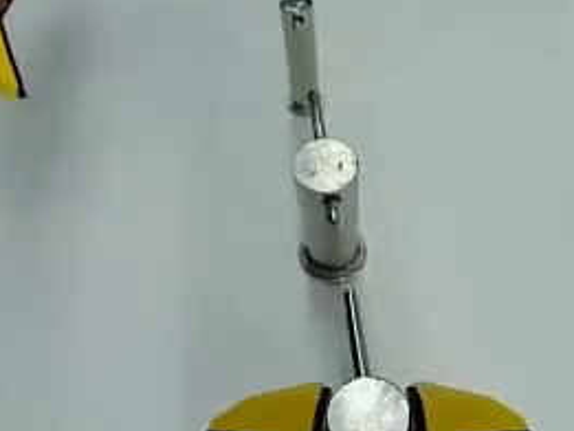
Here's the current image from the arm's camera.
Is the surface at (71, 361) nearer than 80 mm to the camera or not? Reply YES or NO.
NO
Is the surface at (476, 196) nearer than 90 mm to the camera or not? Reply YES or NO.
NO
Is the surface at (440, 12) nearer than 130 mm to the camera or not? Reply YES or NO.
NO
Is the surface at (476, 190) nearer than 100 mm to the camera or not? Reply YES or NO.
NO
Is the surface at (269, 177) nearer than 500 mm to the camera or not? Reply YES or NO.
YES
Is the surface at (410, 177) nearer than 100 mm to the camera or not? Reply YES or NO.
NO
